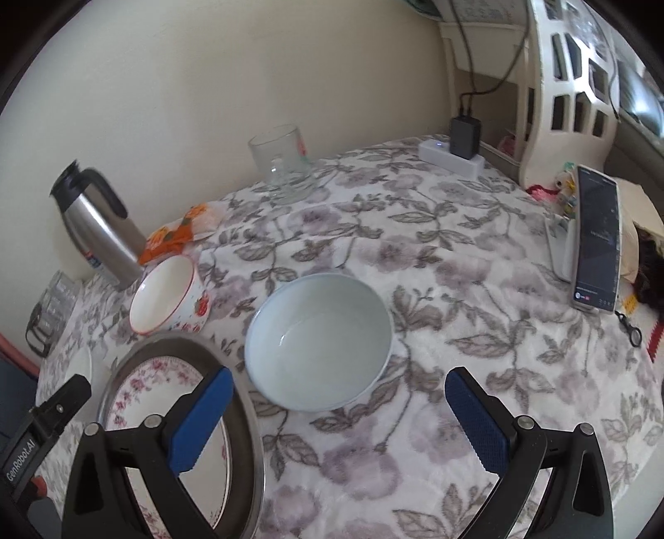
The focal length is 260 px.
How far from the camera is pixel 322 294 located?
0.223 meters

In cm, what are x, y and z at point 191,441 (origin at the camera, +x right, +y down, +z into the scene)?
(-5.0, 5.1, 6.6)

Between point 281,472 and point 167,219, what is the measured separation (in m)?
0.583

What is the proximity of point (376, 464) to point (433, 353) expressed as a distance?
10.7 cm

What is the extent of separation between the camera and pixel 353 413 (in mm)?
197

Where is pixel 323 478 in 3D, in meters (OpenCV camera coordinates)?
(-0.011, 0.151, 0.167)

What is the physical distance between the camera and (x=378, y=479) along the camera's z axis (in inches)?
6.22

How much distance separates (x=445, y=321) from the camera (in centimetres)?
22.0

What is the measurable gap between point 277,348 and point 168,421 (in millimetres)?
150

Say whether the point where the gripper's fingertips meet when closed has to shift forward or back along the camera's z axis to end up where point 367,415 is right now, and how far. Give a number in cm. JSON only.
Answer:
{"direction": "forward", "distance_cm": 6.4}

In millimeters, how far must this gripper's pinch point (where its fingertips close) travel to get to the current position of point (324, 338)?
91

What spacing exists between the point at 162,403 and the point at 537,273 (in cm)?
42.7

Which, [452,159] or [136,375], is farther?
[452,159]

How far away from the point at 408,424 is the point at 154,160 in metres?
0.624

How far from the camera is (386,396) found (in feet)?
0.653

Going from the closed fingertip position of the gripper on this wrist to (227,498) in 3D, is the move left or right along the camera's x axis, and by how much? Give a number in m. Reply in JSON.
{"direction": "left", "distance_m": 0.075}

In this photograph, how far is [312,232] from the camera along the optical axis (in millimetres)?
336

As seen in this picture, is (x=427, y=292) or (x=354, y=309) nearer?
(x=354, y=309)

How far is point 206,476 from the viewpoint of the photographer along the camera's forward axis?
0.520 ft

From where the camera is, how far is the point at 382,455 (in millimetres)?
171

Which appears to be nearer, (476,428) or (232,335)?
(476,428)

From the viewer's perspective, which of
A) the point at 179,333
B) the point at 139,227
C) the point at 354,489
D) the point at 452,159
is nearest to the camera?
the point at 354,489

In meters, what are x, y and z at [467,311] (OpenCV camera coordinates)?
(0.124, 0.018, 0.221)

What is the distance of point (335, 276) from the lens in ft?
0.708

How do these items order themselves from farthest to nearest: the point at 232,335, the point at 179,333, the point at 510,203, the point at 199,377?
the point at 510,203 → the point at 232,335 → the point at 179,333 → the point at 199,377

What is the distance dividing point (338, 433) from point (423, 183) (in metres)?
0.359

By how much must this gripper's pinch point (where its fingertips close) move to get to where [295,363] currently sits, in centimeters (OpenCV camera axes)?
(-3.6, 2.5, 8.3)
